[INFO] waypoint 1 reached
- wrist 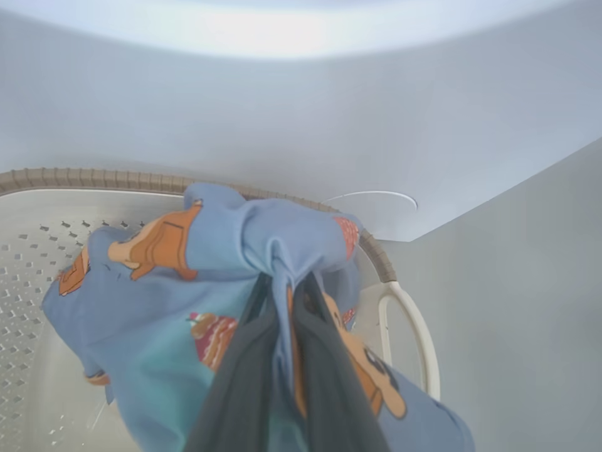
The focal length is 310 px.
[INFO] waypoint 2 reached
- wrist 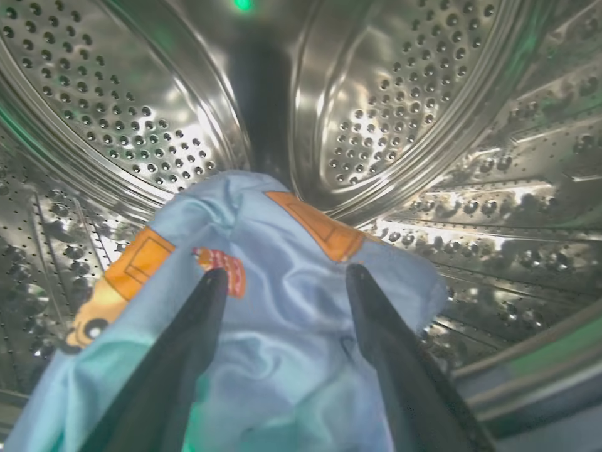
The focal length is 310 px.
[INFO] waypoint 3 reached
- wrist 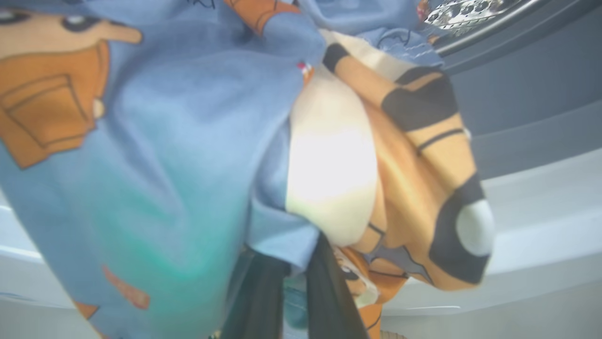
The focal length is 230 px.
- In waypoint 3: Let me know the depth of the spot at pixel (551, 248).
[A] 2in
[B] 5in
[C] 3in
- B
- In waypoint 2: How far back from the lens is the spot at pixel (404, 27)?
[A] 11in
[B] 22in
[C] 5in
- A
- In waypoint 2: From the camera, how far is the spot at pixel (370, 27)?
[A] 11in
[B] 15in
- A
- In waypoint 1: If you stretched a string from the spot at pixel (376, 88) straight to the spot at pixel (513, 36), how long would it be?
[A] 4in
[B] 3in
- B
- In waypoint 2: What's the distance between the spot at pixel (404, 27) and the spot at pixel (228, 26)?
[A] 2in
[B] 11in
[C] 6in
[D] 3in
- C
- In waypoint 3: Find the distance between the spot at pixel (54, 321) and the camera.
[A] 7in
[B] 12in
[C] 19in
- B
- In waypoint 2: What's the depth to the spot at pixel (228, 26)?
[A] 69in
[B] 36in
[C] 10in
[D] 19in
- C
